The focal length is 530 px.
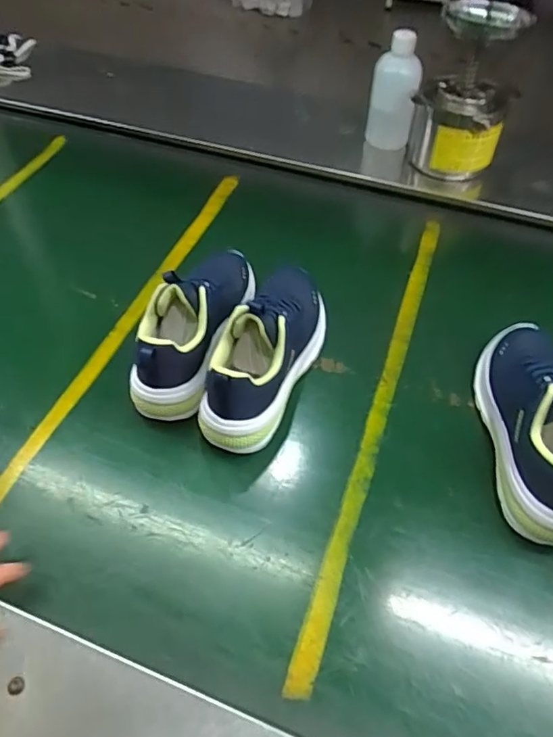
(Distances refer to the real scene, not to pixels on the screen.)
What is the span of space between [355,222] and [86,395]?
0.513 metres

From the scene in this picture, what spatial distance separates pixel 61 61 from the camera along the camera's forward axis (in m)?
1.101

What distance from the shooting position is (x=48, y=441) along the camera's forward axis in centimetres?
60.1

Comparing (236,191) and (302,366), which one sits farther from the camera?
(236,191)

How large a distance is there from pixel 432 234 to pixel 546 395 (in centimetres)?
38.4

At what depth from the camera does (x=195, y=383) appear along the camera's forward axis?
580mm

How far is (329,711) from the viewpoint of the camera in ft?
1.411

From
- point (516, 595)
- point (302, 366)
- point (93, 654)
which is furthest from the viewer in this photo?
point (302, 366)

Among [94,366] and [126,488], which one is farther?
[94,366]

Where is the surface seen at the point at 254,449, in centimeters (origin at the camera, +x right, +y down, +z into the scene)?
(-2.4, 8.7, 57.4)

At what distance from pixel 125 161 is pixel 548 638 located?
917mm

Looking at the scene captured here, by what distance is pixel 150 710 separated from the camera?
0.415 meters

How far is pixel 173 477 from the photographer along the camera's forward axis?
57.7cm

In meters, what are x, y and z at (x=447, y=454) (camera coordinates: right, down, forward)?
(0.186, 0.093, 0.581)

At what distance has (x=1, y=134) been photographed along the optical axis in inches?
42.34

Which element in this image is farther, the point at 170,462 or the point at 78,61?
the point at 78,61

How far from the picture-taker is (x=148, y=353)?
533mm

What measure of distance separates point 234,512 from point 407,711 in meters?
0.230

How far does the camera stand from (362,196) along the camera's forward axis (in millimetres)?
841

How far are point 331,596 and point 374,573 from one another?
0.047m

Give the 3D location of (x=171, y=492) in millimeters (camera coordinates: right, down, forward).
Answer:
(-111, 131, 565)

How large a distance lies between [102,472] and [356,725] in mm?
346

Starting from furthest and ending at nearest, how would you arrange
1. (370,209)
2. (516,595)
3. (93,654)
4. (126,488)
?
1. (370,209)
2. (126,488)
3. (516,595)
4. (93,654)
